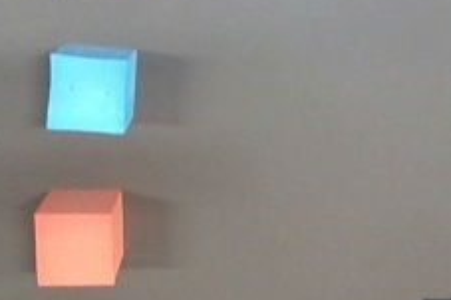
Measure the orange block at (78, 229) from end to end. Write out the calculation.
True size ≈ 7.8 cm
Edge pixels: (78, 189), (78, 285)
Size in pixels = 285 − 189 = 96 px
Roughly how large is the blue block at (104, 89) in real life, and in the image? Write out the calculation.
True size ≈ 6.6 cm
Edge pixels: (50, 86), (136, 91)
Size in pixels = √((136 − 50)² + (91 − 86)²) = 86 px
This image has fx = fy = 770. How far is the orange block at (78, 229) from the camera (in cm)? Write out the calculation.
Distance = focal length × true size / size in pixels = 770 × 7.8 / 96 = 62.6 cm
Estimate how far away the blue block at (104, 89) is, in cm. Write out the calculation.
Distance = focal length × true size / size in pixels = 770 × 6.6 / 86 = 59.1 cm
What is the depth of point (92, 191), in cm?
65.9
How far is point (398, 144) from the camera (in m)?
0.661
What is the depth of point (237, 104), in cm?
65.6
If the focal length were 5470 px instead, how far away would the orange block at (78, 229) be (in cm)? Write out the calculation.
Distance = focal length × true size / size in pixels = 5470 × 7.8 / 96 = 444.4 cm
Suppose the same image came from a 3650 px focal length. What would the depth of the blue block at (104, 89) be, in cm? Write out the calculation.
Distance = focal length × true size / size in pixels = 3650 × 6.6 / 86 = 280.1 cm
